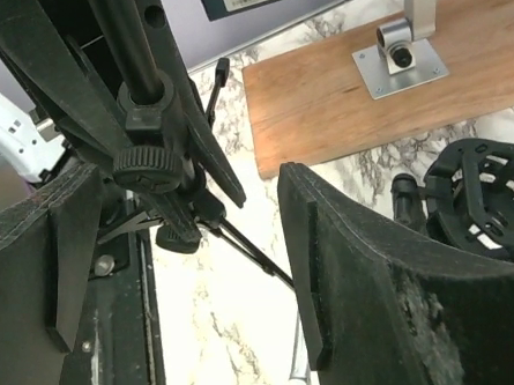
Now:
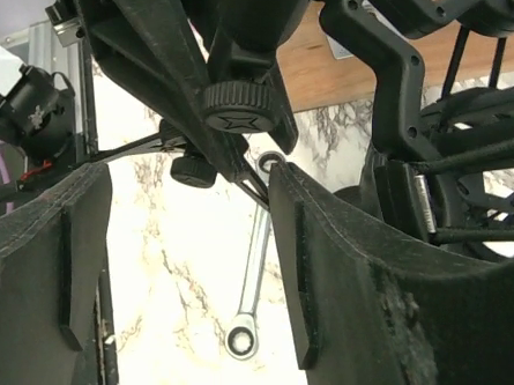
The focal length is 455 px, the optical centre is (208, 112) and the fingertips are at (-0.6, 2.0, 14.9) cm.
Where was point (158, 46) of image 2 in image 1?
[93, 129]
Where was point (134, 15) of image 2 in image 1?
[68, 107]
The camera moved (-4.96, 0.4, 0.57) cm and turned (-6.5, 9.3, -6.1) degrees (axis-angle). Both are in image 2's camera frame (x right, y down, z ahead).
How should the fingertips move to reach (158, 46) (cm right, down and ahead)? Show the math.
In image 1: (93, 129)
Lens distortion: small
Without the rotation = (93, 129) rotated by (6.5, -9.3, 6.1) degrees = (11, 60)
Shift in x = 11 - 158 = -147 px
Pixels from centre = 11 - 208 = -197 px
Depth = (focal length * move right - pixels from centre * move ahead) / shift = (455 * (-4.96) - (-197) * 0.57) / (-147) = (-2256.8 - (-112.29)) / (-147) = -2144.51 / (-147) = 14.6 cm
Right of the camera = (x - centre x) * depth / focal length = (158 - 208) * 14.6 / 455 = -1.6 cm
Down from the camera = (y - centre y) * depth / focal length = (46 - 112) * 14.6 / 455 = -2.1 cm
From the fingertips = (right, down, depth) - fingertips = (-1.6, -2.1, 14.6) - (-0.6, 2.0, 14.9) = (-1.0, -4.1, -0.3) cm
If I closed now, would that point be between the fingertips? no
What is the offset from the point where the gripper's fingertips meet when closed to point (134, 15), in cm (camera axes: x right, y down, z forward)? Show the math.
In image 1: (68, 107)
Lens distortion: small
Without the rotation = (68, 107) rotated by (6.5, -9.3, 6.1) degrees = (-15, 33)
Shift in x = -15 - 134 = -149 px
Pixels from centre = -15 - 208 = -223 px
Depth = (focal length * move right - pixels from centre * move ahead) / shift = (455 * (-4.96) - (-223) * 0.57) / (-149) = (-2256.8 - (-127.11)) / (-149) = -2129.69 / (-149) = 14.3 cm
Right of the camera = (x - centre x) * depth / focal length = (134 - 208) * 14.3 / 455 = -2.3 cm
Down from the camera = (y - centre y) * depth / focal length = (15 - 112) * 14.3 / 455 = -3.0 cm
From the fingertips = (right, down, depth) - fingertips = (-2.3, -3.0, 14.3) - (-0.6, 2.0, 14.9) = (-1.7, -5.0, -0.6) cm
If I closed now, would that point be between the fingertips? no
